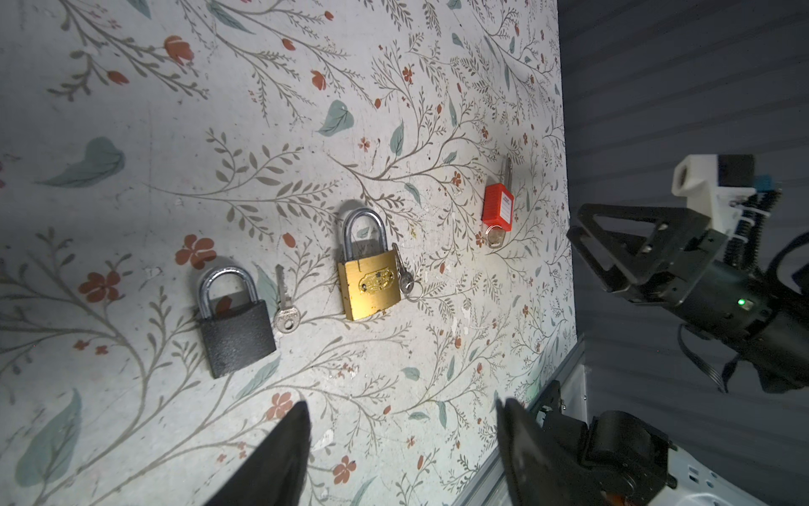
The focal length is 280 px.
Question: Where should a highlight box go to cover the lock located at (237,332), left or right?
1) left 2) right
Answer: 1) left

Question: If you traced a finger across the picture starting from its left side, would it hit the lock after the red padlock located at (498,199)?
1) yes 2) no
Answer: 2) no

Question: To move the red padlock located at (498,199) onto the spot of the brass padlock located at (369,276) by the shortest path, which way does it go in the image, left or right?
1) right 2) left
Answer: 2) left

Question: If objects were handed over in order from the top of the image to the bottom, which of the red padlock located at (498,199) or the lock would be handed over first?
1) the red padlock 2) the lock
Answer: 1) the red padlock

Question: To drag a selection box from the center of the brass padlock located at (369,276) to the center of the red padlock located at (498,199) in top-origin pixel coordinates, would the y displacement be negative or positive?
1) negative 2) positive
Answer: 1) negative

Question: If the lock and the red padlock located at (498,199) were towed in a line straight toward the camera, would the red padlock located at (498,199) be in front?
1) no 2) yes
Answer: 1) no

